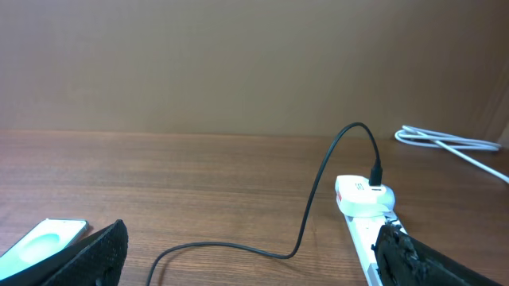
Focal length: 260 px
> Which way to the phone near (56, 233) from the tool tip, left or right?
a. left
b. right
a
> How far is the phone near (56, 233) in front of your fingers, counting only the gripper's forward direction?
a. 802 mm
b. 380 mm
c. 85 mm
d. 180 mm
d
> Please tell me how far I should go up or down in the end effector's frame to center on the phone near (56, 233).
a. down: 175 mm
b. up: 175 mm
a
